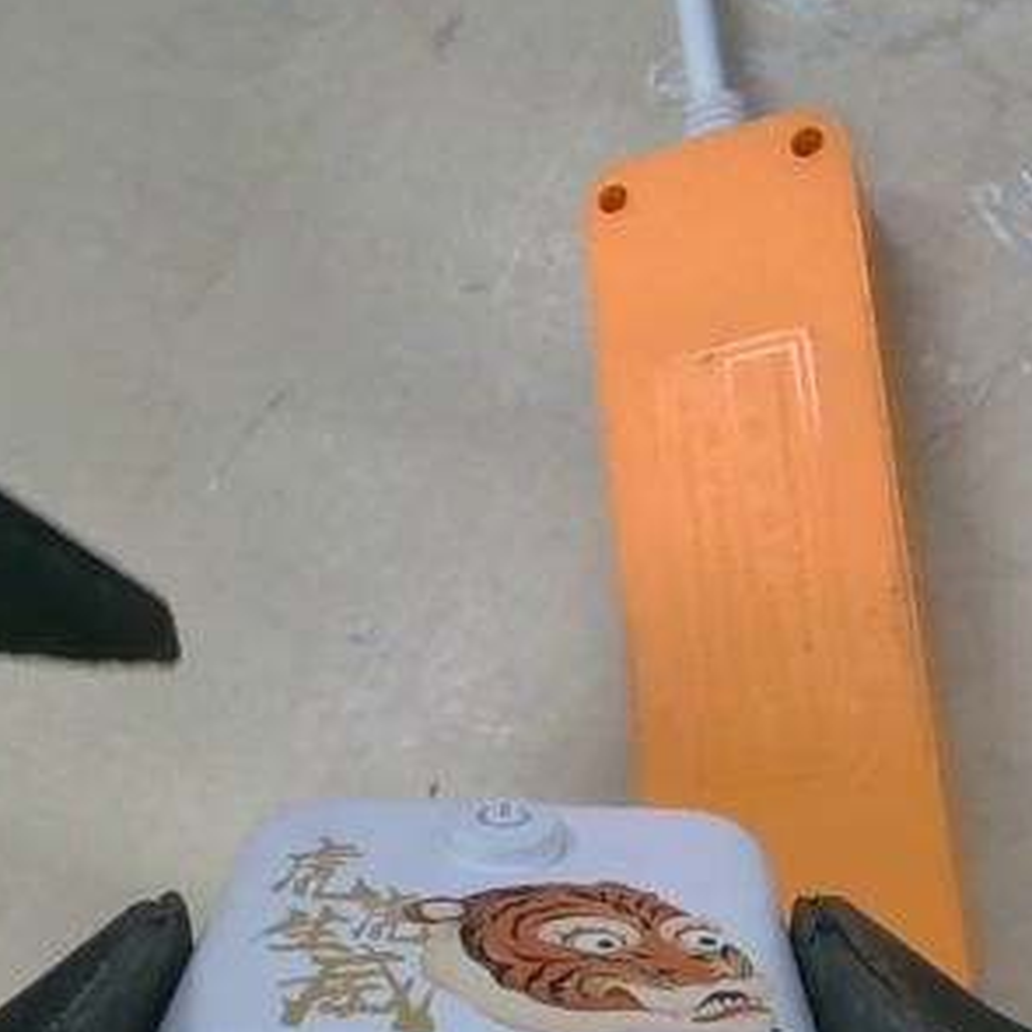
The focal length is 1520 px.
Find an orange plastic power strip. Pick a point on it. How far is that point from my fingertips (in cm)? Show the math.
Where the fingertips would meet: pixel (494, 919), depth ≈ 14.8 cm
Orange plastic power strip: pixel (760, 526), depth ≈ 25.3 cm
Ahead = object depth - fingertip depth = 25.3 - 14.8 = 10.5 cm
Right of the fingertips ≈ 4.3 cm
Down from the fingertips ≈ -4.7 cm
Total distance = sqrt(ahead^2 + right^2 + down^2) = sqrt(10.5^2 + 4.3^2 + (-4.7)^2) = 12.3 cm
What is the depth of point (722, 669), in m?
0.251
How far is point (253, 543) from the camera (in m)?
0.332
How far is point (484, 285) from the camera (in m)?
0.321
